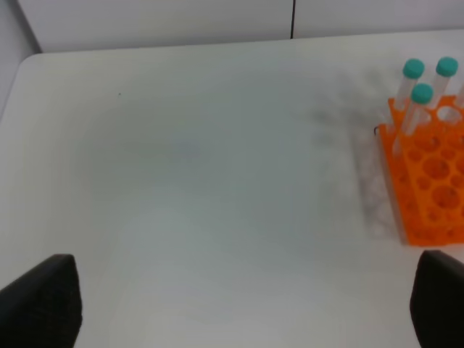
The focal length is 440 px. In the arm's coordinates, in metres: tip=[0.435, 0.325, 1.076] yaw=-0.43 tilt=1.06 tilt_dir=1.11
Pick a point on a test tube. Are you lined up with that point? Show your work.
Test tube: at (413, 70)
Spot straight below the gripper: below the image
Offset right in the image ≈ 0.191 m
Offset up in the image ≈ 0.313 m
Image right, in the arm's axes = (cos(yaw), sin(yaw)) = (cos(-0.43), sin(-0.43)) = (0.909, -0.417)
Image up, in the arm's axes = (-sin(yaw), cos(yaw)) = (0.417, 0.909)
Move = offset right · image right + offset up · image up = 0.191 · (0.909, -0.417) + 0.313 · (0.417, 0.909) = (0.304, 0.205) m
Goal = tip + move = (0.435, 0.325) + (0.304, 0.205) = (0.739, 0.530) m
Length of the move = √(0.304² + 0.205²) = 0.367 m
Lined up (within 0.02 m)? 0.367 ≥ 0.02, so no
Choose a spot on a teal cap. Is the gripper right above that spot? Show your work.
Teal cap: at (446, 67)
Spot straight below the gripper: below the image
Offset right in the image ≈ 0.226 m
Offset up in the image ≈ 0.317 m
Image right, in the arm's axes = (cos(yaw), sin(yaw)) = (cos(-0.43), sin(-0.43)) = (0.909, -0.417)
Image up, in the arm's axes = (-sin(yaw), cos(yaw)) = (0.417, 0.909)
Move = offset right · image right + offset up · image up = 0.226 · (0.909, -0.417) + 0.317 · (0.417, 0.909) = (0.338, 0.194) m
Goal = tip + move = (0.435, 0.325) + (0.338, 0.194) = (0.773, 0.519) m
Length of the move = √(0.338² + 0.194²) = 0.390 m
Lined up (within 0.02 m)? 0.390 ≥ 0.02, so no
